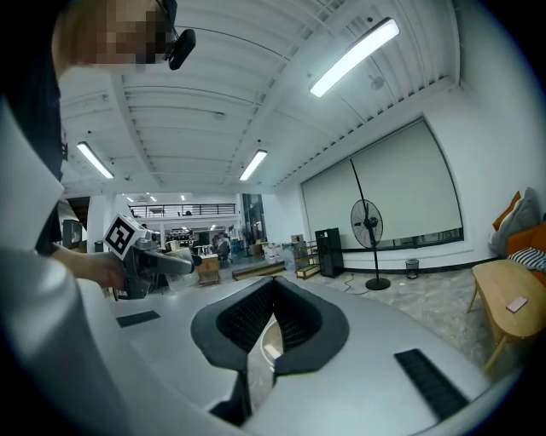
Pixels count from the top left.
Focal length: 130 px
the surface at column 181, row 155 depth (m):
2.24
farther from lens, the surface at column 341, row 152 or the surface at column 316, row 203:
surface at column 316, row 203
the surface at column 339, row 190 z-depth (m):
3.03
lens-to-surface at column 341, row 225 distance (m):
3.02
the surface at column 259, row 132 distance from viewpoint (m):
2.13
